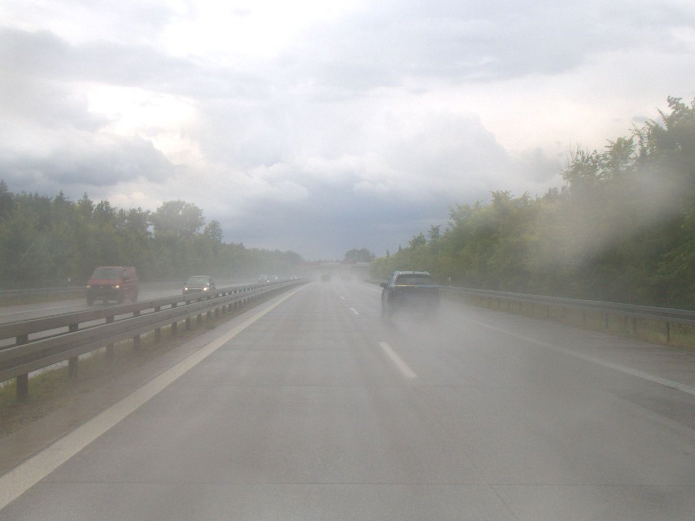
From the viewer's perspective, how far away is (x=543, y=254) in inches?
1542

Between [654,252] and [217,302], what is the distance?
1420 cm

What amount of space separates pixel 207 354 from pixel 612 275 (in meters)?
20.1

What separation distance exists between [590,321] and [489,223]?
28.2m

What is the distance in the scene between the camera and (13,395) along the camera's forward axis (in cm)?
970

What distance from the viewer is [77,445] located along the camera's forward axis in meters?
6.95

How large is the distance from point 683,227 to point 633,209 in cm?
504

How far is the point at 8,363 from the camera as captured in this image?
8048mm

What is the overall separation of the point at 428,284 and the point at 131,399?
16557 millimetres

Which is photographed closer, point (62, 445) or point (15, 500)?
point (15, 500)

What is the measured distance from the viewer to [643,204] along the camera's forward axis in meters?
25.1

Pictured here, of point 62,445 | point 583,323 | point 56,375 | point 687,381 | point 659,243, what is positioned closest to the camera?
point 62,445

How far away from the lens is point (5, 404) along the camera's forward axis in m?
9.28

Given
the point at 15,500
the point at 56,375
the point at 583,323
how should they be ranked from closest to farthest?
the point at 15,500 → the point at 56,375 → the point at 583,323

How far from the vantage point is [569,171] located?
102 ft

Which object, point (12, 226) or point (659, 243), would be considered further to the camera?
point (12, 226)

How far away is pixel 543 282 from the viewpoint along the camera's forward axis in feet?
134

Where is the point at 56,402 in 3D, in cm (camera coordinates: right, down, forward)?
(-341, 158, 920)

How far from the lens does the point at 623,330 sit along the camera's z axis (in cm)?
2122

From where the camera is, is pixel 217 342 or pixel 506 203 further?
pixel 506 203

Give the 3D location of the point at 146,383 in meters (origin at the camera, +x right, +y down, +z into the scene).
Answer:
(-2.69, 1.57, 10.52)

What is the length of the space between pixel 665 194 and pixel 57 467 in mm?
21192

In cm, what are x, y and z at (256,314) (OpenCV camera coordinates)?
(-326, 184, 2843)
